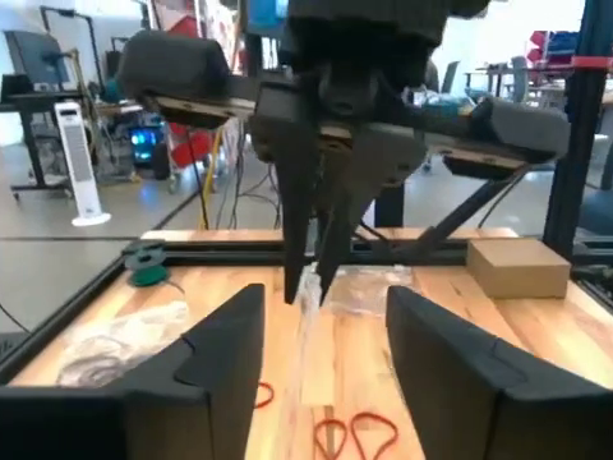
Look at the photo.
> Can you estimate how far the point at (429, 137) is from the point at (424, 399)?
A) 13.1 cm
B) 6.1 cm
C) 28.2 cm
A) 13.1 cm
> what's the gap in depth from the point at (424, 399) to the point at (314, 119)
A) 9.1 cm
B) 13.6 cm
A) 9.1 cm
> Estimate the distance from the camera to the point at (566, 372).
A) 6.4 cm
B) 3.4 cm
A) 6.4 cm
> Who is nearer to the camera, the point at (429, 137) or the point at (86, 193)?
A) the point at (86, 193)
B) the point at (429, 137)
B) the point at (429, 137)
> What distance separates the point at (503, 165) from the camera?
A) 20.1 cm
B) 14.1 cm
A) 20.1 cm
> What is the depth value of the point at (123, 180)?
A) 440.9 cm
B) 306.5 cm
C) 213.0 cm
A) 440.9 cm
